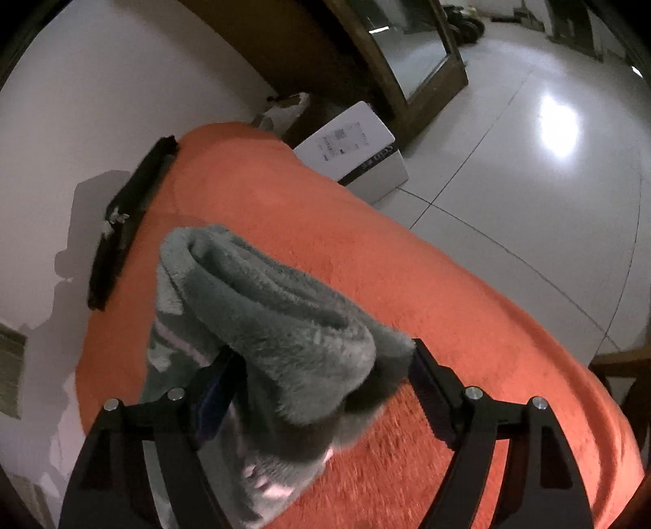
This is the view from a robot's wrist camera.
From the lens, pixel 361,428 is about 4.1 inches away.
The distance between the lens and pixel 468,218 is 22.0 inches.
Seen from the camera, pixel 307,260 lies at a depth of 6.6 inches.
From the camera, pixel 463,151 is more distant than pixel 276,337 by 21.2 inches.
